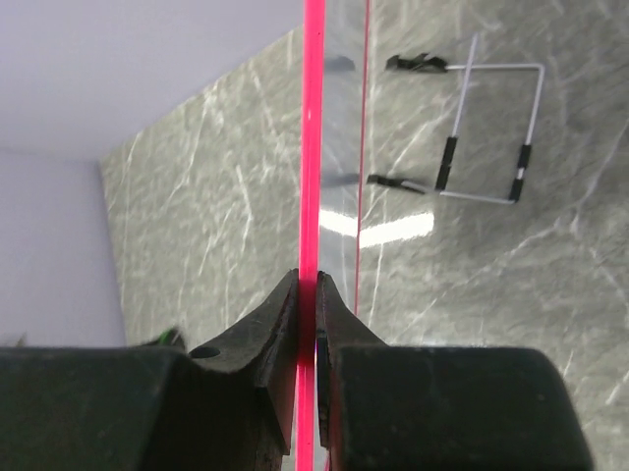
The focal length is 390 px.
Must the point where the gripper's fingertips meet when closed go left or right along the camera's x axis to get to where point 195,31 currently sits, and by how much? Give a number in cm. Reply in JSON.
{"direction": "left", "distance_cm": 18.3}

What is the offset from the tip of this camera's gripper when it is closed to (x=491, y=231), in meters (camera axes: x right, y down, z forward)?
(0.201, -0.021, 0.295)

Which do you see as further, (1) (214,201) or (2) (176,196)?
(2) (176,196)

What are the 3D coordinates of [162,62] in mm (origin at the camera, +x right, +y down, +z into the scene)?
(-261, -281, 626)

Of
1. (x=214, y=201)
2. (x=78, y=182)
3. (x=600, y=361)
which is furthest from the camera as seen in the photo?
(x=78, y=182)

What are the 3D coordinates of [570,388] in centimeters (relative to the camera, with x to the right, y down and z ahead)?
(26.4, 16.4, 40.5)

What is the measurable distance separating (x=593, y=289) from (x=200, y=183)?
2.077ft

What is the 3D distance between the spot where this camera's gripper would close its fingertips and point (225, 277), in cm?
58.3

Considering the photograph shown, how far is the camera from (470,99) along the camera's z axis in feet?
1.481

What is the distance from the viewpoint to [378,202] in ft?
1.719

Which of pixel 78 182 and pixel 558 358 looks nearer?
pixel 558 358

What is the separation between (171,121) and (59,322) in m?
0.504

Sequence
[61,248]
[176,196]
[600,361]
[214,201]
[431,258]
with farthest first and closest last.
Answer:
[61,248] > [176,196] > [214,201] > [431,258] > [600,361]

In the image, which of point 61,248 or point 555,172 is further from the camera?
point 61,248

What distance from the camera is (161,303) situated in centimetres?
81.9

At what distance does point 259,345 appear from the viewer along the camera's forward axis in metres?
0.080

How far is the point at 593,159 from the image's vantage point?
38.7cm

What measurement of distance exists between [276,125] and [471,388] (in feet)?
2.047

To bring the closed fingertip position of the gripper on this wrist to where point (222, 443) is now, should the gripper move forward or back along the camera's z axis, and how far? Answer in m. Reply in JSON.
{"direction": "back", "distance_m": 0.108}

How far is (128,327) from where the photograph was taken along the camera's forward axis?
2.962ft

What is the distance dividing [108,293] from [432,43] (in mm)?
880

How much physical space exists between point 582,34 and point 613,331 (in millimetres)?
302

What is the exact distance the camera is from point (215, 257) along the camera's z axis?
0.715 meters

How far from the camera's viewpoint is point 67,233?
886 millimetres

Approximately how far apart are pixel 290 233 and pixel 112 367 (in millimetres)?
581

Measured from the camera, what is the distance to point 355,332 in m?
0.089

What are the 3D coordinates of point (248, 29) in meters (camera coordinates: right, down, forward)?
(-0.113, -0.311, 0.584)
